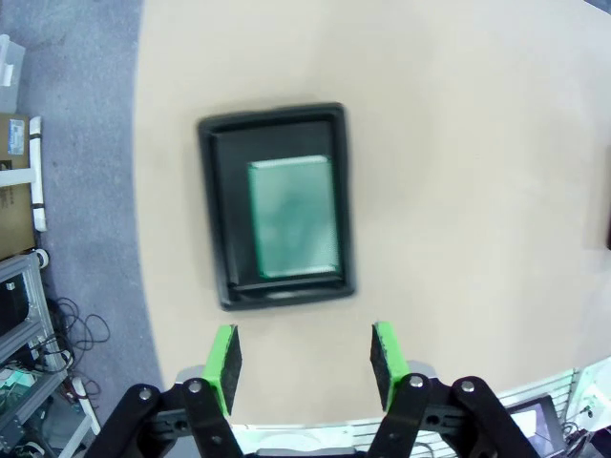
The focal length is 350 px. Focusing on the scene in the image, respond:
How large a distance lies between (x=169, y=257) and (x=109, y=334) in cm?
126.2

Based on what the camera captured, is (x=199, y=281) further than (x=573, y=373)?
No

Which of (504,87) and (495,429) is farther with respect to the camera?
(504,87)

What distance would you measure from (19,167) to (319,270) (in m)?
1.403

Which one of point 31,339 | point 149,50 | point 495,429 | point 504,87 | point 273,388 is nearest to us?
point 495,429

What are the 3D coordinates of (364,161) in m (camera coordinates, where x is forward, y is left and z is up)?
(0.339, -0.058, 0.072)

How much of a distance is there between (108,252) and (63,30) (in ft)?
3.248

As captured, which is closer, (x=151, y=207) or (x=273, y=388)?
(x=151, y=207)

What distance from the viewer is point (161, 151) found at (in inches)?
12.85

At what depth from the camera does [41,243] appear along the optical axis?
1.198 m

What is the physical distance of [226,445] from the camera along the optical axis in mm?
78

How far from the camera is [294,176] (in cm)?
33.5

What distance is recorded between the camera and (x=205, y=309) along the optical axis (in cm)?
36.4

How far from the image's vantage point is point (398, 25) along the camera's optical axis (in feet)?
1.016

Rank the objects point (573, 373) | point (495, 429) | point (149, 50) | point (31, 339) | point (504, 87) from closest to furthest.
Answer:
point (495, 429) → point (149, 50) → point (504, 87) → point (573, 373) → point (31, 339)

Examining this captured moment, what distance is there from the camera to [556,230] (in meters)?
0.367

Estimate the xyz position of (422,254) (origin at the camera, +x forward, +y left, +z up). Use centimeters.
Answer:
(36.2, -12.7, -2.3)

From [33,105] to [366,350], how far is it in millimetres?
1570

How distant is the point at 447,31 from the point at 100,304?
1.502m

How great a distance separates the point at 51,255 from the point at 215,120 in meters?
1.394

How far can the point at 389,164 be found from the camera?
0.341 meters

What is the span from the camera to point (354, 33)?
1.019 feet

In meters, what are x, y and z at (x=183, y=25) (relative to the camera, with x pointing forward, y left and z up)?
(0.299, 0.128, 0.218)
